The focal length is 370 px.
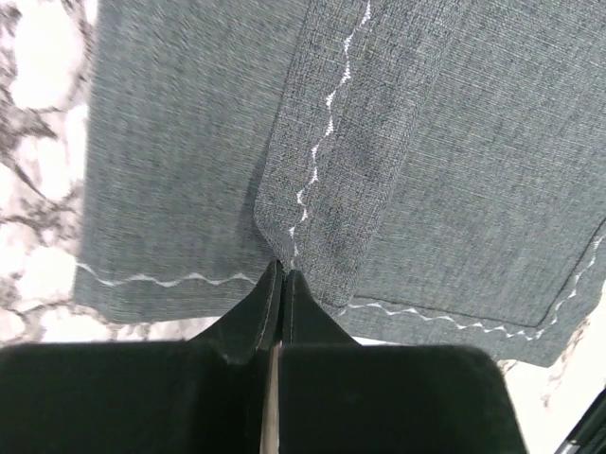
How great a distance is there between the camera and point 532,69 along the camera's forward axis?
0.17 meters

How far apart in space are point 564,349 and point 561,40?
0.627 ft

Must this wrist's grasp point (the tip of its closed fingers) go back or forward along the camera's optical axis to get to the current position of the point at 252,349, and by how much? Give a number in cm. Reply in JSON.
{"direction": "back", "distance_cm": 7.9}

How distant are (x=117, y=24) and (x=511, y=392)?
305 mm

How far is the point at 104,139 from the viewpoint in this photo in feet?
0.48

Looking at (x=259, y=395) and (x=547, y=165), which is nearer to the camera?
(x=259, y=395)

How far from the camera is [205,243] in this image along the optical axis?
0.17 meters

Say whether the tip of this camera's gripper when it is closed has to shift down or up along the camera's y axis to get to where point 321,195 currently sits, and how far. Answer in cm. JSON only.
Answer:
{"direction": "up", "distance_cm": 3.5}

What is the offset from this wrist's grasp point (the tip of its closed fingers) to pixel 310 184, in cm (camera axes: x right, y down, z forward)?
(0.8, -4.0, 1.8)

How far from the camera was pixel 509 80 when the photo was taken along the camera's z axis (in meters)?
0.17

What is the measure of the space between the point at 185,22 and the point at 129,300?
12.0 centimetres

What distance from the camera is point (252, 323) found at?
0.291 ft

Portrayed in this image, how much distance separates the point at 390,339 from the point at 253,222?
0.11 metres

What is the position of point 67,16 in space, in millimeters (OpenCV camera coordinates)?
(-87, -78, 134)

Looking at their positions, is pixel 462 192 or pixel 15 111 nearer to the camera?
pixel 15 111

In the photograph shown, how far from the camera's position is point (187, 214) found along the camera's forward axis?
164mm

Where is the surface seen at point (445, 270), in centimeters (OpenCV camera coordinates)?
(7.7, 2.2, 20.4)

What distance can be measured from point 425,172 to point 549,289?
11.8 cm

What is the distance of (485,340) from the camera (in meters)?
0.23

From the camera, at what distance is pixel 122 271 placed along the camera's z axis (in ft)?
0.54

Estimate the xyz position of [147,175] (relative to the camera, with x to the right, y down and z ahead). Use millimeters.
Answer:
(-66, -23, 153)

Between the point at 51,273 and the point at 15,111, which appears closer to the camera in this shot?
the point at 15,111

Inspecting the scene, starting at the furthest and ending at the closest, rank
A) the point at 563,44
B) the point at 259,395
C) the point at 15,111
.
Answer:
the point at 563,44
the point at 15,111
the point at 259,395

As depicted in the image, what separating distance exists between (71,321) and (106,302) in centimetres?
3.0

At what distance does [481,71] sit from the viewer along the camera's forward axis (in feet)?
0.54

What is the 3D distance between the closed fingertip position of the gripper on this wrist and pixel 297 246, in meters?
0.03

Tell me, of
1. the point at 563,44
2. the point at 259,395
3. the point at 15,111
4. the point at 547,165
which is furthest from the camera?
the point at 547,165
